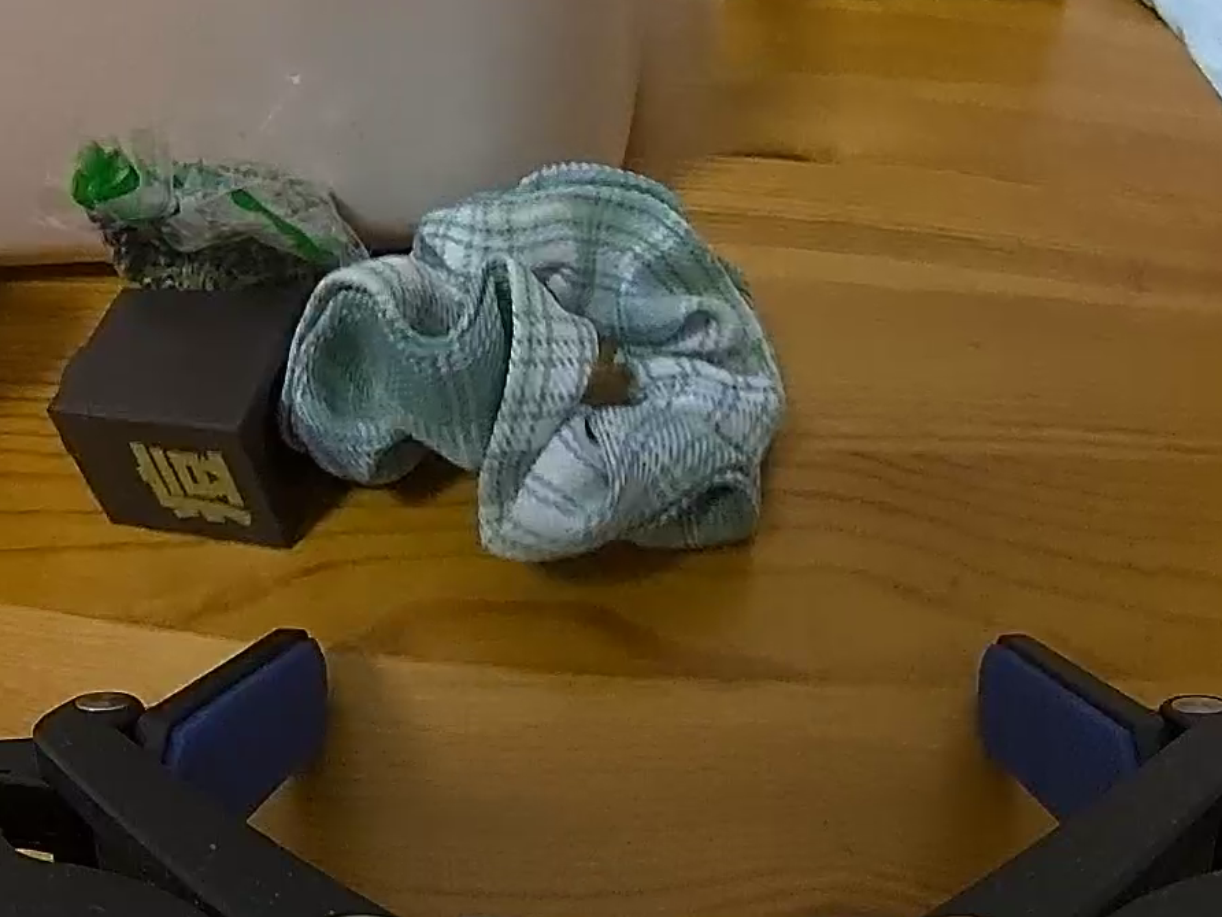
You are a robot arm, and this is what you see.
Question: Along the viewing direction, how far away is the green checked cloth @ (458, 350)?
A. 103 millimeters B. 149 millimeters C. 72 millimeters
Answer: B

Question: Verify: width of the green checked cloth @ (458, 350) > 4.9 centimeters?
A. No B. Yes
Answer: B

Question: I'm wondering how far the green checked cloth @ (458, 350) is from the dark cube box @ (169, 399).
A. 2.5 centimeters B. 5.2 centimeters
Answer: B

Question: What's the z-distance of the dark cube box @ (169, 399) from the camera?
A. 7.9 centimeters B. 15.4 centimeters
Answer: B

